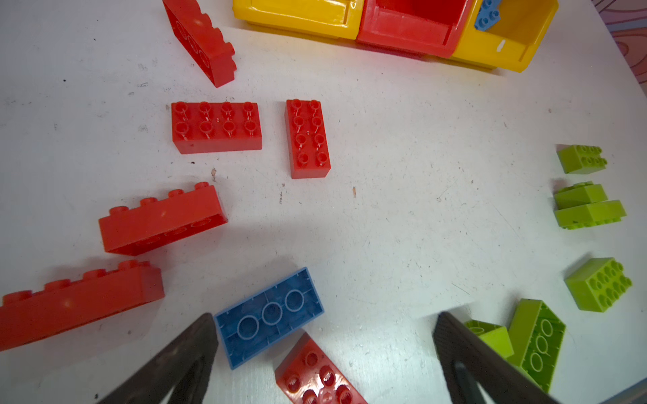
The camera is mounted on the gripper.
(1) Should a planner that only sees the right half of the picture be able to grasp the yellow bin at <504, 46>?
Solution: yes
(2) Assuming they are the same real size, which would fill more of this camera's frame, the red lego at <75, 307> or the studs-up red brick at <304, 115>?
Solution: the red lego
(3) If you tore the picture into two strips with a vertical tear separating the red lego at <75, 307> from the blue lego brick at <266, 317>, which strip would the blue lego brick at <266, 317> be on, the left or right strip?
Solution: right
